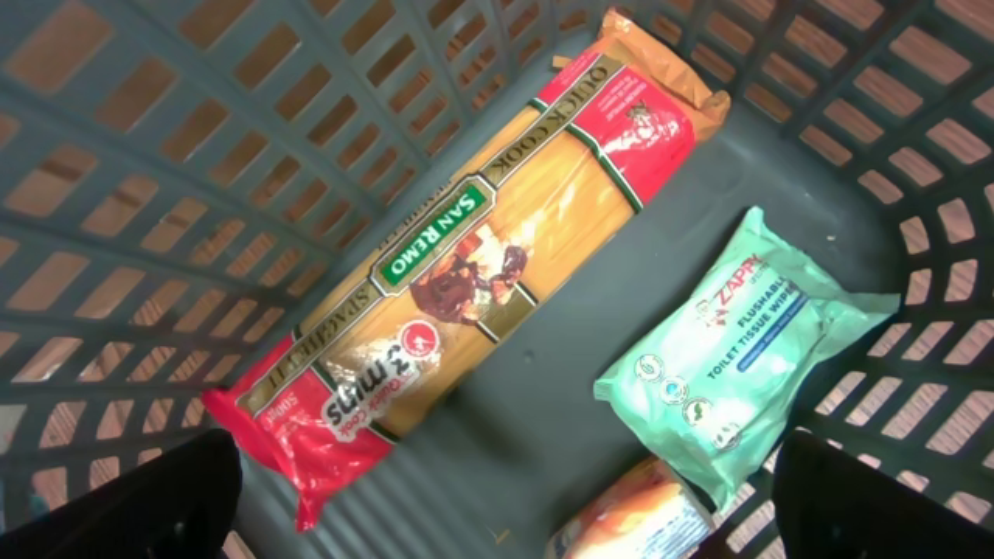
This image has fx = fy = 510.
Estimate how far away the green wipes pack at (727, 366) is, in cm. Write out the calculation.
Actual size ≈ 12.7 cm
Edge pixels: (654, 452), (816, 264)
Apparent size = √((816 − 654)² + (452 − 264)²) = 248 px
Depth = focal length × actual size ÷ apparent size = 510 × 12.7 ÷ 248 = 26.1 cm
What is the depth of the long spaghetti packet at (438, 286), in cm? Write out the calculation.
Actual size ≈ 30.7 cm
Edge pixels: (259, 460), (676, 57)
Apparent size = √((676 − 259)² + (460 − 57)²) = 580 px
Depth = focal length × actual size ÷ apparent size = 510 × 30.7 ÷ 580 = 27.0 cm
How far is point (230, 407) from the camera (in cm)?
27.0
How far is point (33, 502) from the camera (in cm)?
20.5
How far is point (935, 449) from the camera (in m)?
0.166
